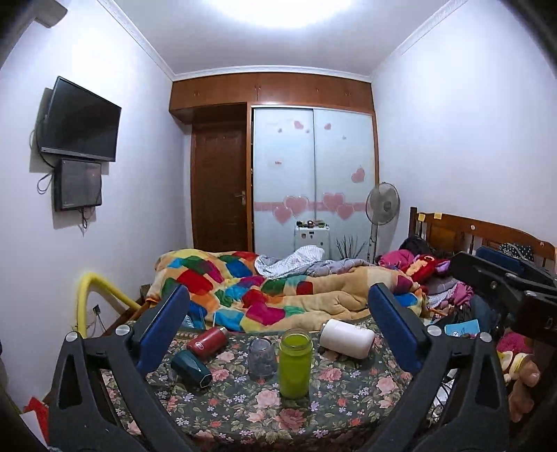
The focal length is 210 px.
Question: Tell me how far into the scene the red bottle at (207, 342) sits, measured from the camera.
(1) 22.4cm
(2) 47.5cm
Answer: (2)

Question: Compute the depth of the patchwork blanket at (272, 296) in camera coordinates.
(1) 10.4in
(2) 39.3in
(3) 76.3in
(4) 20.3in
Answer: (2)

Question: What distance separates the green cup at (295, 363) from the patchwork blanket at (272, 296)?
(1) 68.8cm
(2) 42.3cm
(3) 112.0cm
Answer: (1)

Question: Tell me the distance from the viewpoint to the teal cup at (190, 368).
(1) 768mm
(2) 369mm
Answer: (2)

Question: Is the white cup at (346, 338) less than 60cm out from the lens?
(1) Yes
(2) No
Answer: (1)

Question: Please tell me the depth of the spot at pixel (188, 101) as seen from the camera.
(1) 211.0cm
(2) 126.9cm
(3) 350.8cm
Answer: (1)

